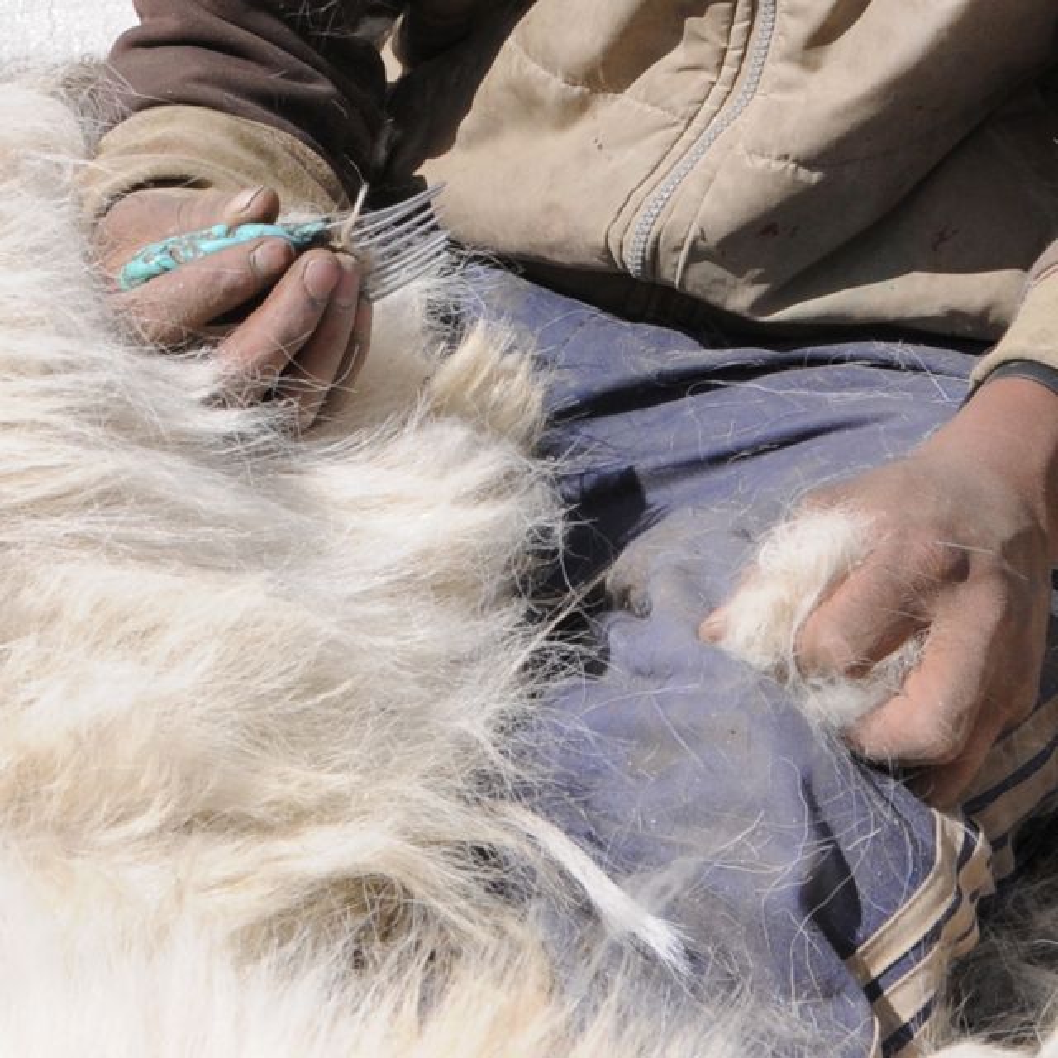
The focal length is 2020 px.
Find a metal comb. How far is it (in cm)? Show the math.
Position in the image: (356, 235)
Edge pixels: (121, 271), (445, 235)
Size in the image = √((445 − 121)² + (271 − 235)²) = 326 px
Actual size ≈ 12.5 cm
Distance = focal length × actual size / size in the image = 2020 × 12.5 / 326 = 77.5 cm
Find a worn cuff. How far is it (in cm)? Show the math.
Position in the image: (205, 159)
Edge pixels: (96, 156), (334, 176)
Size in the image = √((334 − 96)² + (176 − 156)²) = 239 px
Actual size ≈ 9.9 cm
Distance = focal length × actual size / size in the image = 2020 × 9.9 / 239 = 83.7 cm
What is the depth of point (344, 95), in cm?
92.6
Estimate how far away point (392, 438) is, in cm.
77.6
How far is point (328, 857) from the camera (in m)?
0.665
